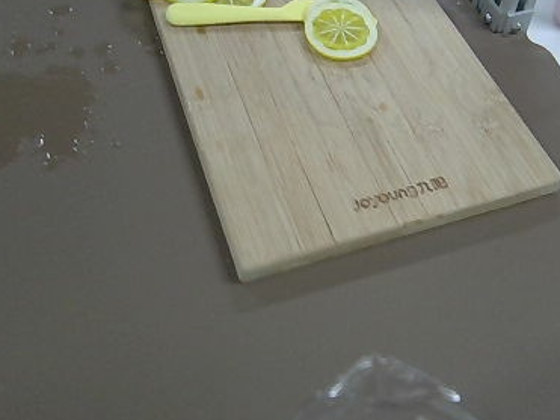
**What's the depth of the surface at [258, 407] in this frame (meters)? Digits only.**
0.410

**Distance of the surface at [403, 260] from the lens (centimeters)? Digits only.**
46.5

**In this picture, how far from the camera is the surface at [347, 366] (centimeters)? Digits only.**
42.3

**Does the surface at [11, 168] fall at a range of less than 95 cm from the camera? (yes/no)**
Yes

